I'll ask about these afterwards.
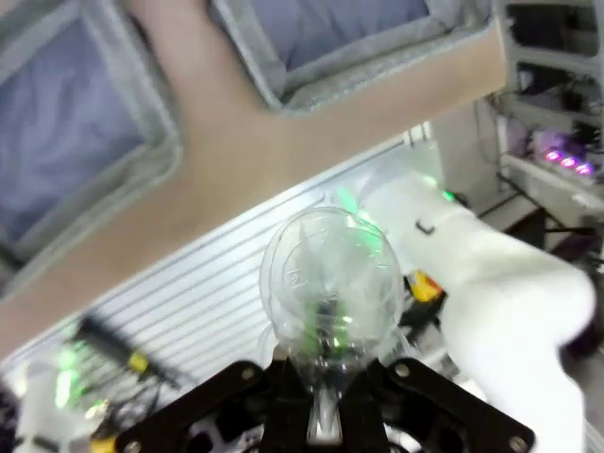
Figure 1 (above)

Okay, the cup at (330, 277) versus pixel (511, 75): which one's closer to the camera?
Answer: the cup at (330, 277)
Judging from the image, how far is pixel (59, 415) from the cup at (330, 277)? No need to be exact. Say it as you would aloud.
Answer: six hundred eighty-nine millimetres
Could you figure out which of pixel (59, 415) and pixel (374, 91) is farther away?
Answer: pixel (59, 415)
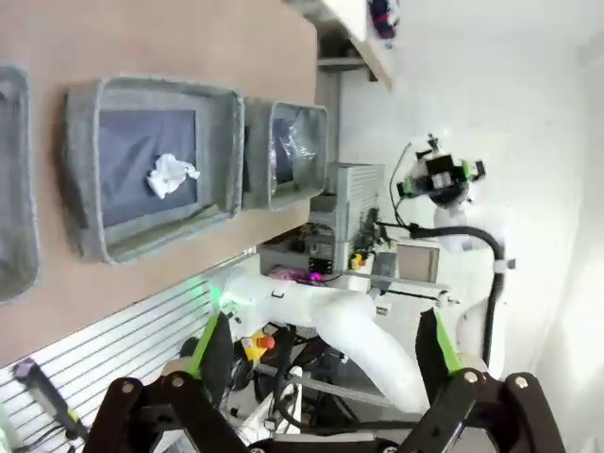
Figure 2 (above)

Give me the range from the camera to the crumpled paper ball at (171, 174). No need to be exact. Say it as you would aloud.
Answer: four hundred seventy-six millimetres
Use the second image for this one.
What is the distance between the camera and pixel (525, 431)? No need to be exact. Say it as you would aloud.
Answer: sixty-six millimetres
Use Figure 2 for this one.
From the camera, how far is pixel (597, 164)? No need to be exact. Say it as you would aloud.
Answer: two thousand one hundred fifty-five millimetres
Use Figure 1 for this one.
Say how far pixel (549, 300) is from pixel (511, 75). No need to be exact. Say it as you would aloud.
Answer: one thousand five hundred seventy-two millimetres
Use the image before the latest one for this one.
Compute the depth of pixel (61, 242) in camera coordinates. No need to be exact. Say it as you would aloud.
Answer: two hundred sixty-six millimetres
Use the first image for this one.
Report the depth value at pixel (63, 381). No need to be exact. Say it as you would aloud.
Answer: five hundred twenty-four millimetres
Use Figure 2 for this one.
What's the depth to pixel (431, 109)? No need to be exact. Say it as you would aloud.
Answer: three thousand one hundred eighty-nine millimetres
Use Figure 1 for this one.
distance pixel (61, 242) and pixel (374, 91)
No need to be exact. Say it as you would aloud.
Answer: three hundred seventy-seven millimetres
